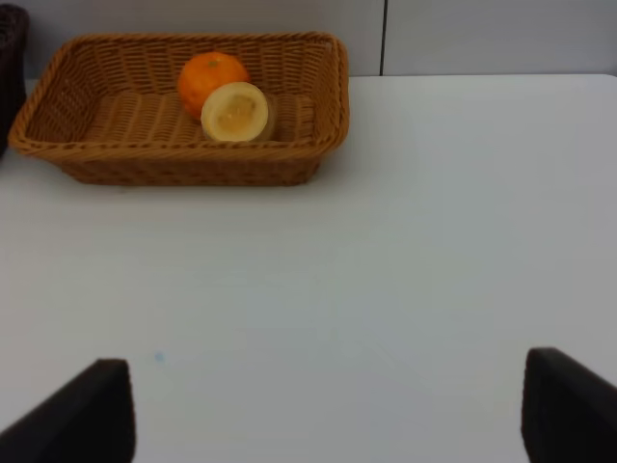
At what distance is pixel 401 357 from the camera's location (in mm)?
404

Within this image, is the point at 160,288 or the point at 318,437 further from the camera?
the point at 160,288

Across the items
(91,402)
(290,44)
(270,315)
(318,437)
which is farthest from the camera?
(290,44)

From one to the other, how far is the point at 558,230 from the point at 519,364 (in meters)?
0.140

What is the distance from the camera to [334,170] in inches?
21.47

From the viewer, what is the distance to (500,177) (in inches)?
20.86

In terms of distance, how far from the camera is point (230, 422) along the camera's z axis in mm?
376

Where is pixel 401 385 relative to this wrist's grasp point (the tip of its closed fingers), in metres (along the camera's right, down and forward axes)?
(0.058, 0.069, 0.270)

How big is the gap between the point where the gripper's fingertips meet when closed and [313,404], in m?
0.274

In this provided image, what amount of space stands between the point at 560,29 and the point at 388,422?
45.6 cm

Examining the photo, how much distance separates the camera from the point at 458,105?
1.996 feet

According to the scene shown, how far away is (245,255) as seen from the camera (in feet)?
1.560

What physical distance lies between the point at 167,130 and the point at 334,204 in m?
0.191

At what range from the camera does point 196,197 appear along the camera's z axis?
526 millimetres

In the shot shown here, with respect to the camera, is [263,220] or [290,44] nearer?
[263,220]

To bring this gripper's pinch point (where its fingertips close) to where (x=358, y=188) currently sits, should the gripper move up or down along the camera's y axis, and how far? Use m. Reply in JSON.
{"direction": "up", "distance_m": 0.073}

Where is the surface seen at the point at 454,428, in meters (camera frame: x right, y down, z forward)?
(0.092, 0.121, 0.368)

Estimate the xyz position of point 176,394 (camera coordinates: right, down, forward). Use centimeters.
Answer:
(-8.8, 10.6, 39.1)

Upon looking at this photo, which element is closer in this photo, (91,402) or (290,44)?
(91,402)

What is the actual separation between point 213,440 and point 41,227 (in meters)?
0.258

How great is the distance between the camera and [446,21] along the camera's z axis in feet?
1.972

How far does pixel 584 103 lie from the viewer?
1.979 feet

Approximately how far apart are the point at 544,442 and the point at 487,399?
11.36 inches

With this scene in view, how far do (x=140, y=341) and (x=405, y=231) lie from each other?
8.95 inches

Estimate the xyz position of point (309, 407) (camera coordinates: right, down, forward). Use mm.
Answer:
(1, 112, 380)

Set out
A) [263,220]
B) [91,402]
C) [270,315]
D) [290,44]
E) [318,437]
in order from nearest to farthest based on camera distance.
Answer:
[91,402], [318,437], [270,315], [263,220], [290,44]

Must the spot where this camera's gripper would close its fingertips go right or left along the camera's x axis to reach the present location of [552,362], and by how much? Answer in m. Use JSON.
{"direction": "right", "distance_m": 0.040}
